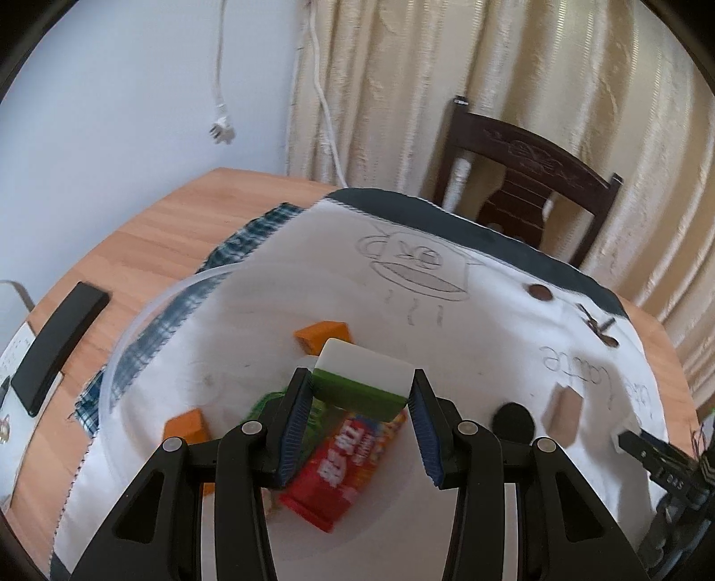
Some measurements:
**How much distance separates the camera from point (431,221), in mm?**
387 mm

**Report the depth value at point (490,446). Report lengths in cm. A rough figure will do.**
6 cm

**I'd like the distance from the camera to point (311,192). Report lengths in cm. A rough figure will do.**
41 cm

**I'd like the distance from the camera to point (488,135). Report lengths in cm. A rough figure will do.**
44 cm

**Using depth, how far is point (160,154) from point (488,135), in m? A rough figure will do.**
0.62 m

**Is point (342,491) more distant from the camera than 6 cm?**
yes

